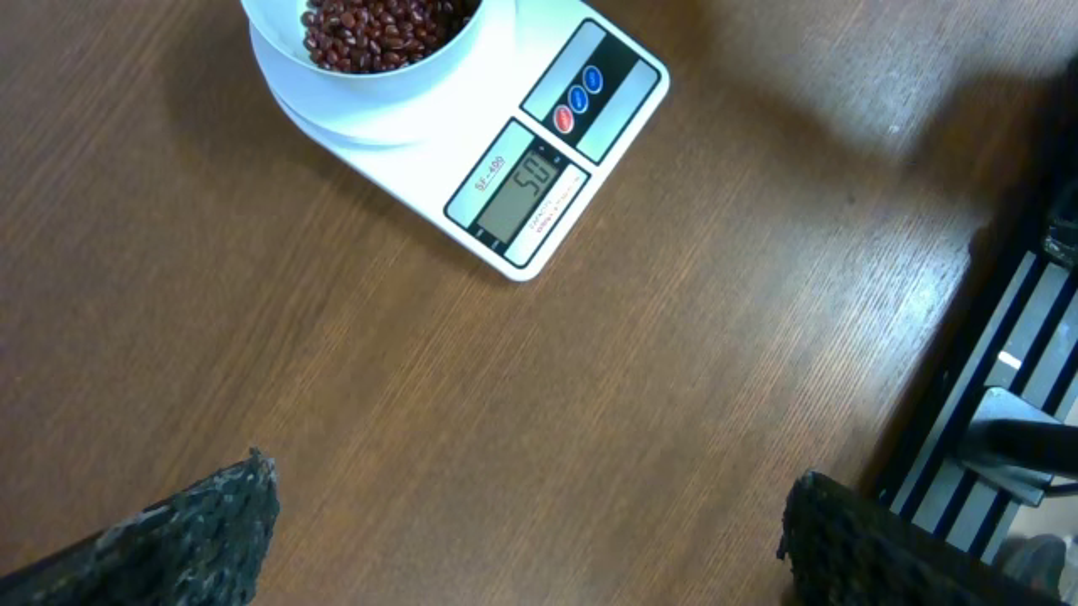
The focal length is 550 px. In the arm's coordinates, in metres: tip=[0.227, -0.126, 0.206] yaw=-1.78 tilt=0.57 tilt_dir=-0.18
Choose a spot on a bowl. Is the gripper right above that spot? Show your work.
Bowl: at (394, 85)
Where the gripper would land: (545, 408)
Offset right in the picture ≈ -0.072 m
Offset up in the picture ≈ 0.154 m
Picture right, in the arm's axes = (cos(yaw), sin(yaw)) = (cos(-1.78), sin(-1.78)) = (-0.208, -0.978)
Picture up, in the arm's axes = (-sin(yaw), cos(yaw)) = (0.978, -0.208)
Move = offset right × picture right + offset up × picture up = -0.072 × (-0.208, -0.978) + 0.154 × (0.978, -0.208) = (0.166, 0.038) m
Target = tip + move = (0.227, -0.126) + (0.166, 0.038) = (0.393, -0.088) m
Distance to move = √(0.166² + 0.038²) = 0.170 m
Lined up (within 0.02 m)? 0.170 ≥ 0.02, so no
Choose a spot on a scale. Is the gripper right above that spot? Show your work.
Scale: at (496, 148)
Where the gripper would land: (545, 408)
Offset right in the picture ≈ -0.028 m
Offset up in the picture ≈ 0.143 m
Picture right, in the arm's axes = (cos(yaw), sin(yaw)) = (cos(-1.78), sin(-1.78)) = (-0.208, -0.978)
Picture up, in the arm's axes = (-sin(yaw), cos(yaw)) = (0.978, -0.208)
Move = offset right × picture right + offset up × picture up = -0.028 × (-0.208, -0.978) + 0.143 × (0.978, -0.208) = (0.146, -0.002) m
Target = tip + move = (0.227, -0.126) + (0.146, -0.002) = (0.373, -0.128) m
Distance to move = √(0.146² + (-0.002)²) = 0.146 m
Lined up (within 0.02 m)? 0.146 ≥ 0.02, so no
